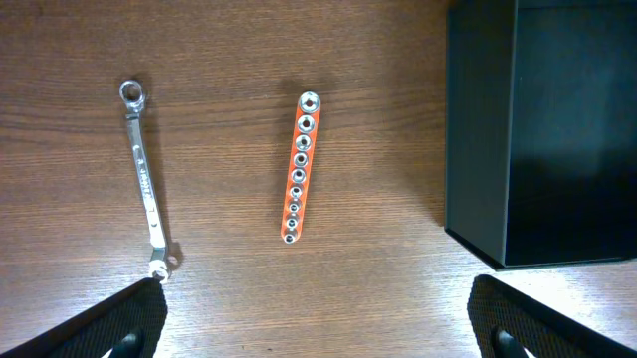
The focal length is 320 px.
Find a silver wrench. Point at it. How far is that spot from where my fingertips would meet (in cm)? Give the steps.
Where the fingertips would meet: pixel (316, 294), depth ≈ 9.5 cm
Silver wrench: pixel (131, 90), depth ≈ 25.6 cm
Ahead = object depth − fingertip depth = 25.6 − 9.5 = 16.1 cm
Right of the fingertips ≈ -14.9 cm
Down from the fingertips ≈ -10.4 cm
Distance = √(ahead² + right² + down²) = √(16.1² + (-14.9)² + (-10.4)²) = 24.3 cm
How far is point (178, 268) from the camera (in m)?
0.279
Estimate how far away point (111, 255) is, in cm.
27.6
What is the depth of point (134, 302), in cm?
8.1
